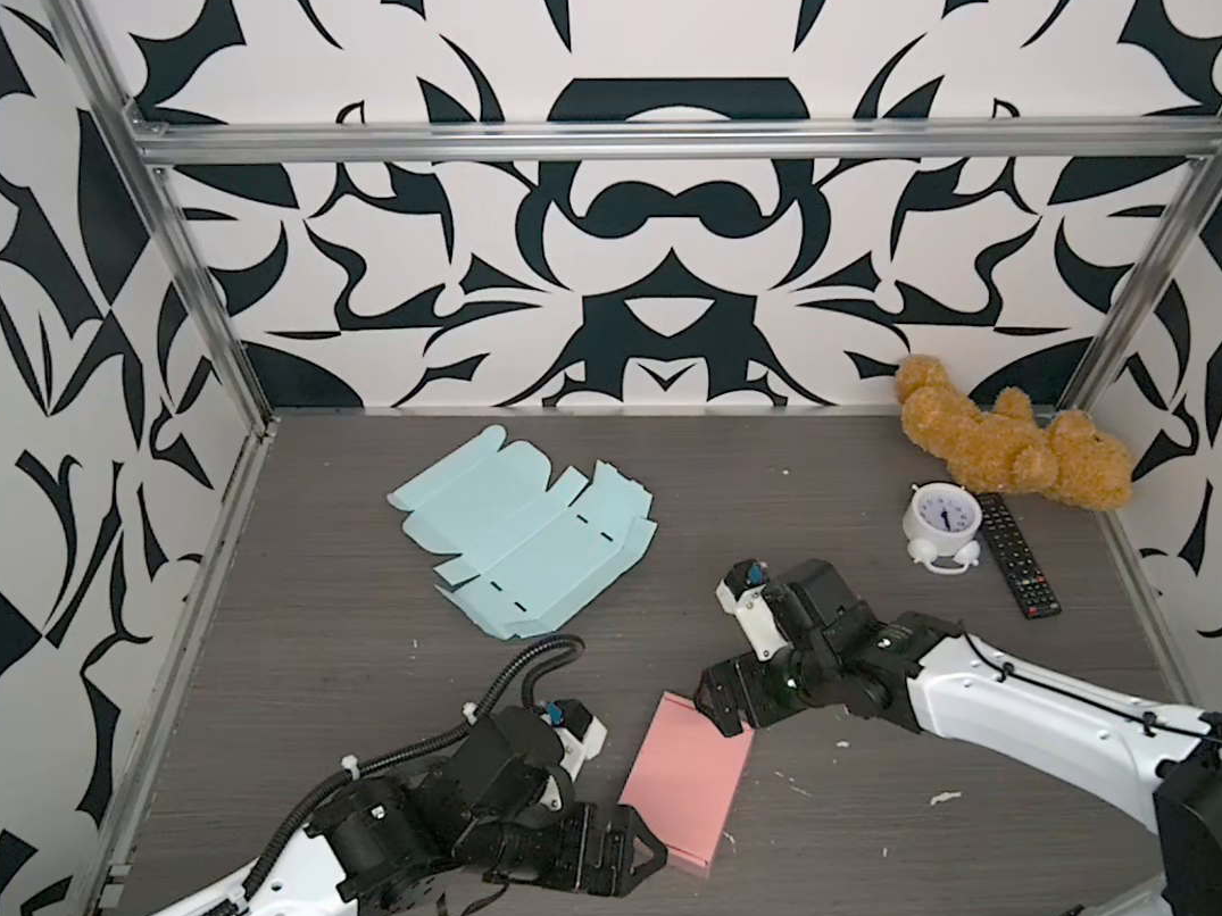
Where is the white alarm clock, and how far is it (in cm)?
(942, 518), 109.0 cm
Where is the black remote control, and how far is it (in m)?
(1036, 597), 1.038 m
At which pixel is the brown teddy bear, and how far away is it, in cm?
(1005, 444), 108.8 cm
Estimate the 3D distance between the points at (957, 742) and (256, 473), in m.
0.989
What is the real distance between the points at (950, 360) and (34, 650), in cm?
114.6
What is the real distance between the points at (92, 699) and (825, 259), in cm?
99.3
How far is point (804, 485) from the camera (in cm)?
114.7
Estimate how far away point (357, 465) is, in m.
1.181
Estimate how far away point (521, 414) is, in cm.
127.8
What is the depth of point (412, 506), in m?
1.129
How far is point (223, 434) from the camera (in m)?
1.241
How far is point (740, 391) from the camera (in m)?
1.261
